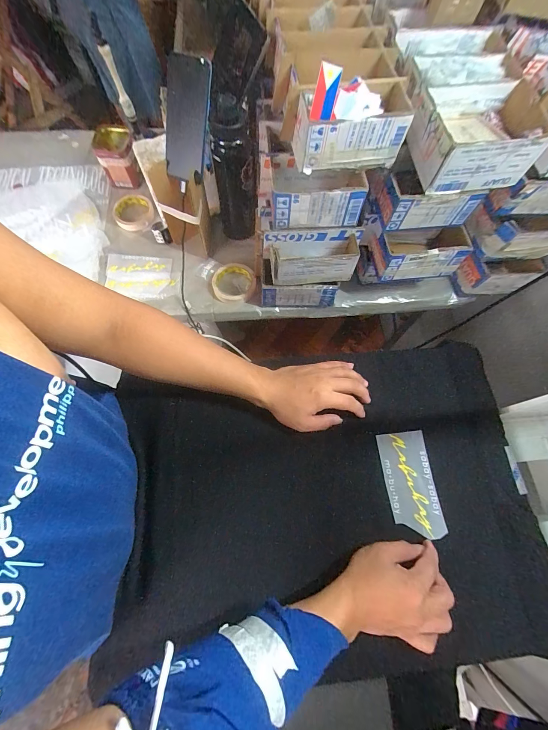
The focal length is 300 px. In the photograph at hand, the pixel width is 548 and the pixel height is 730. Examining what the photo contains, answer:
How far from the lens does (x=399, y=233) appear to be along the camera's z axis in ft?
2.046

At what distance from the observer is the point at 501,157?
43.5 centimetres

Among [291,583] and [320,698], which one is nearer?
[291,583]

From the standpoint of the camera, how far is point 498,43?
1.741ft

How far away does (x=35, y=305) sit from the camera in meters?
0.252

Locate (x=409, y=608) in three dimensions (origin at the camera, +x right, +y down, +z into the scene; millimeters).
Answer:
(143, 258, 321)

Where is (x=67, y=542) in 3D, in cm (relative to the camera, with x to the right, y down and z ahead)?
(-15.5, 13.3, 22.8)

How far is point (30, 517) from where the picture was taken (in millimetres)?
201

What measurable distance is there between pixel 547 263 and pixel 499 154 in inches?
14.21

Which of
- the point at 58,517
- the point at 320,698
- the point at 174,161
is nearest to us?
the point at 58,517

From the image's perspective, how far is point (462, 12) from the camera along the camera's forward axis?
1.579 ft

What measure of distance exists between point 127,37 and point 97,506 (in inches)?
63.00

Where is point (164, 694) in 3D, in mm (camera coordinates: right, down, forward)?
(-83, 250, 230)

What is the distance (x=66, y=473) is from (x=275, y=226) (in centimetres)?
47.3

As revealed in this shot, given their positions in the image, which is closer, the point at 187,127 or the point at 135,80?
the point at 187,127

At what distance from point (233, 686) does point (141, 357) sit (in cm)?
31.9

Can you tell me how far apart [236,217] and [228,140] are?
0.210 metres

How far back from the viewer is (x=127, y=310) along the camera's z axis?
1.157 ft

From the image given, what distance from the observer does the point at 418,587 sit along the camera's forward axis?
328 millimetres

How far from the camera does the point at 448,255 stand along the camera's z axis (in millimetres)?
557

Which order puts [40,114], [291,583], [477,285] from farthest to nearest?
[40,114], [477,285], [291,583]

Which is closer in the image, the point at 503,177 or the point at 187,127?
the point at 503,177

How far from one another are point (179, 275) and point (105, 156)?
34.5 cm
